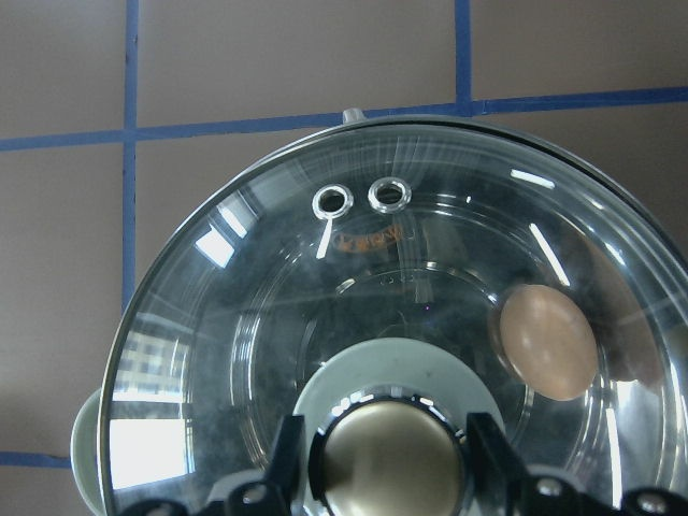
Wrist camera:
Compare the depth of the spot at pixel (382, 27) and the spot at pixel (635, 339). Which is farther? the spot at pixel (382, 27)
